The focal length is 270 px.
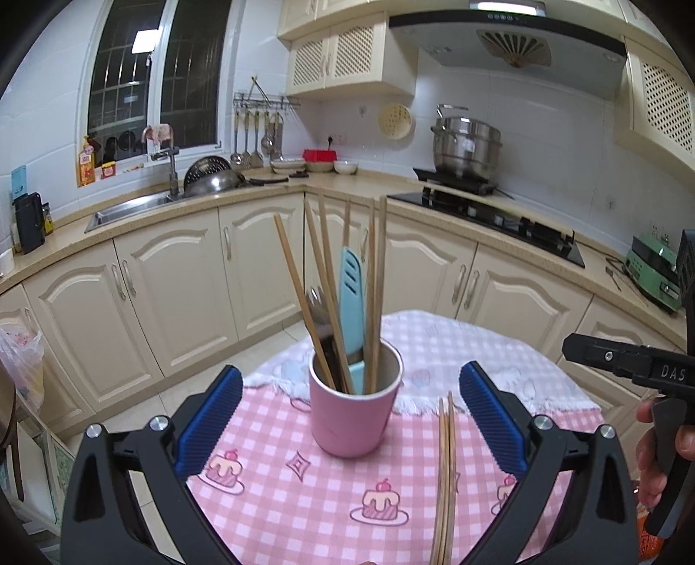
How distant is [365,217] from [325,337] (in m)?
0.841

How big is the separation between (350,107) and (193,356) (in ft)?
5.617

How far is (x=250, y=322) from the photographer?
1.265 m

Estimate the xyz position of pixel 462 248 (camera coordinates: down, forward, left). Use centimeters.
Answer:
(-13.5, 78.8, -35.4)

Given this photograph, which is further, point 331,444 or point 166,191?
point 166,191

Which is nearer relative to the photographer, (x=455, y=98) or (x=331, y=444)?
(x=331, y=444)

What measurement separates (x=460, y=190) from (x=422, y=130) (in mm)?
642

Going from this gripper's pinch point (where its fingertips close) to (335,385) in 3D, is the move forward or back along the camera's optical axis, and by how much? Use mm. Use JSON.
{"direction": "forward", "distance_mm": 108}

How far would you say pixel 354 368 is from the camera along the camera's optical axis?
0.244 metres

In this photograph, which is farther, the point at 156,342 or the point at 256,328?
the point at 256,328

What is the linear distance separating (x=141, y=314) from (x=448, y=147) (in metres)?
1.338

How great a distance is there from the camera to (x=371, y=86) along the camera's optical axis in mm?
1084

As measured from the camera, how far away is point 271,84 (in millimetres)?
1258

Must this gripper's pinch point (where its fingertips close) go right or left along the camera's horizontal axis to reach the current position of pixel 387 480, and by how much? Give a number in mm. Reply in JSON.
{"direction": "right", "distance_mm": 38}

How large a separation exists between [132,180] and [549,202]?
2.083 metres

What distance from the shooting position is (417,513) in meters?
0.185

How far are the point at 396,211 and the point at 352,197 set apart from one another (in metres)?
0.203

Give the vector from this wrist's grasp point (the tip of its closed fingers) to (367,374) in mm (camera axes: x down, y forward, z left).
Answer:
(44, 113, -17)

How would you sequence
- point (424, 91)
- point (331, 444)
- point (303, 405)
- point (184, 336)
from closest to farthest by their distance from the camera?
point (331, 444), point (303, 405), point (184, 336), point (424, 91)

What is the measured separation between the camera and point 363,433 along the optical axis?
0.218m

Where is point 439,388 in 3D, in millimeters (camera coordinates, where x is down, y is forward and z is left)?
(131, 328, -120)

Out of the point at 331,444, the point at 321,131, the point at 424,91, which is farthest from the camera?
the point at 321,131

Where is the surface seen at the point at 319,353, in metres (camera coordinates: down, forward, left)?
(0.054, 0.229, 0.027)

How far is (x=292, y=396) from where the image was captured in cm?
30.3

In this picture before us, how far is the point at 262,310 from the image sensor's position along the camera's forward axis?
129.5 centimetres

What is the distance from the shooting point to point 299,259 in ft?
4.410

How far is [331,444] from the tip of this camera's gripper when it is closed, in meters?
0.155
